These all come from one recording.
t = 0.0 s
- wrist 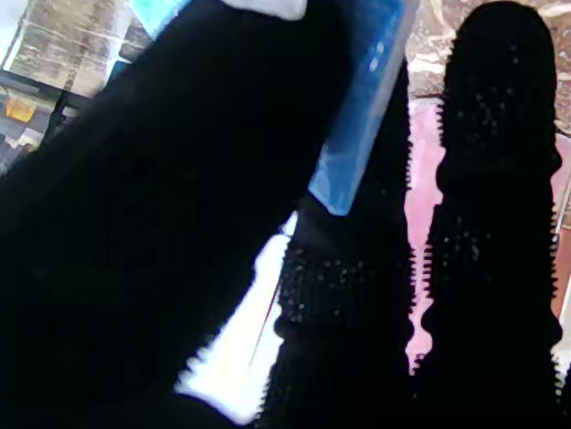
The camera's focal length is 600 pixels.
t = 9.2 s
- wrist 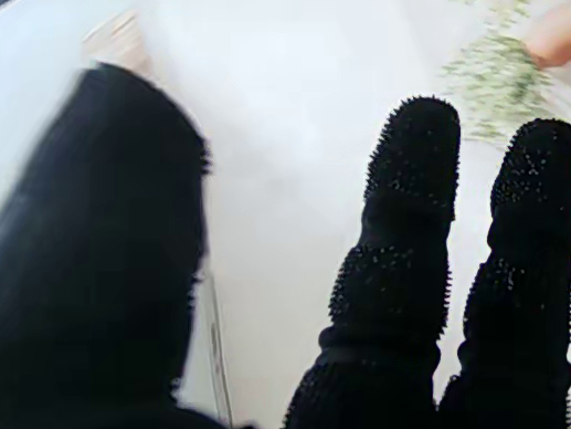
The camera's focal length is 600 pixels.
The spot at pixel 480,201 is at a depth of 26 inches.
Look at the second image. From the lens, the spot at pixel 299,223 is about 31 inches away.
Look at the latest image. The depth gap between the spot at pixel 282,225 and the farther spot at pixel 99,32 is 14 inches.
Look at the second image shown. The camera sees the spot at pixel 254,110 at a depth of 36 inches.
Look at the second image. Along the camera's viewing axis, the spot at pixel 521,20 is 28 inches out.
